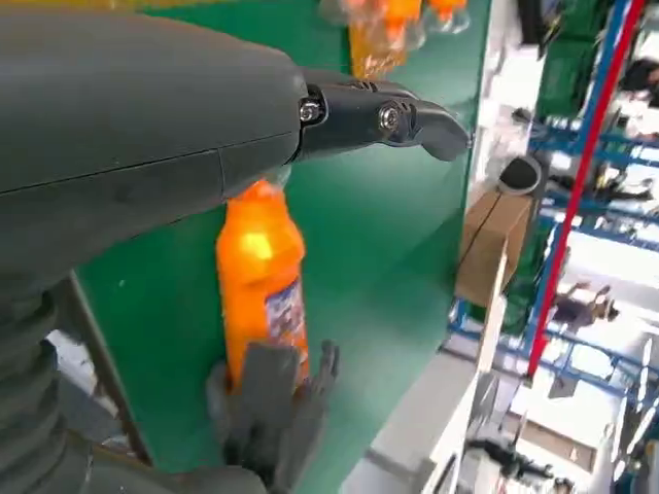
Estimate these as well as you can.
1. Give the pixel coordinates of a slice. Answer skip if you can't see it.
skip
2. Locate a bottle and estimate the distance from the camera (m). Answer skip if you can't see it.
x=262, y=274, 0.400 meters
